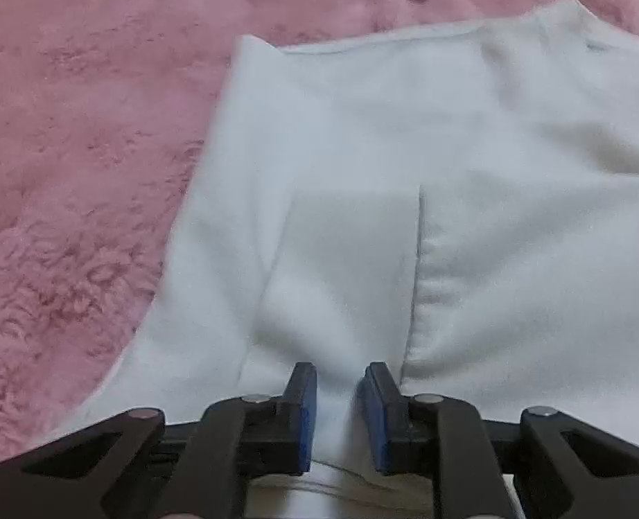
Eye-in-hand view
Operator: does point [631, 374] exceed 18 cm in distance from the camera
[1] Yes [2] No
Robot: [2]
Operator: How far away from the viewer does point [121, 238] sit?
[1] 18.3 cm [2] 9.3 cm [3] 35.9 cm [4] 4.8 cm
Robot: [1]
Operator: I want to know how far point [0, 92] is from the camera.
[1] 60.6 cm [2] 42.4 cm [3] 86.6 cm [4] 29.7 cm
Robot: [4]
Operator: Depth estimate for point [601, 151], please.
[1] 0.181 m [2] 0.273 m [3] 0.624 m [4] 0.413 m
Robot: [1]
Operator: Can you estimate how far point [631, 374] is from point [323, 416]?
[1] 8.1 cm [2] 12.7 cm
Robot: [1]
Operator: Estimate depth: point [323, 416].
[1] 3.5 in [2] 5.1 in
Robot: [2]
